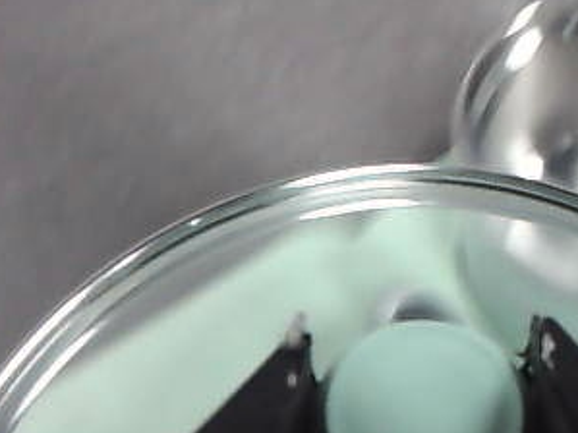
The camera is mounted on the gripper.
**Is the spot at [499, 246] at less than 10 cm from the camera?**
no

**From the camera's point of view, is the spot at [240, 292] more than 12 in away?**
no

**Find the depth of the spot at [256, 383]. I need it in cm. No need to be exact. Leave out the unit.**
11

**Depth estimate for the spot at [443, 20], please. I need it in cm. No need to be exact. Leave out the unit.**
53

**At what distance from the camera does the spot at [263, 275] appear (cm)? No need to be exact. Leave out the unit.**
19

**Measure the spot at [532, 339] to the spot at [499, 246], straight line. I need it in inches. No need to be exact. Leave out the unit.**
3

